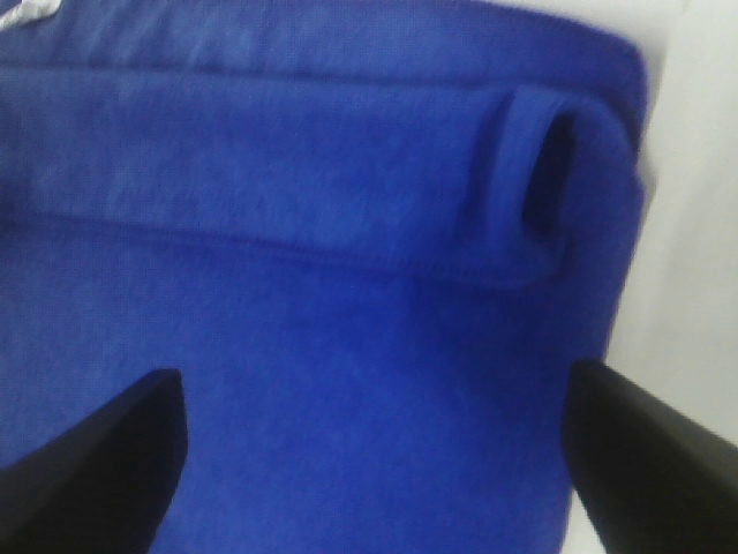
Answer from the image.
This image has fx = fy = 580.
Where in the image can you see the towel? column 300, row 323
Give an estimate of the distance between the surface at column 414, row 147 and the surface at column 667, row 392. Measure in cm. 10.2
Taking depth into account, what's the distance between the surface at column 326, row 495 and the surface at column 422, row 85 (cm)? 14.1
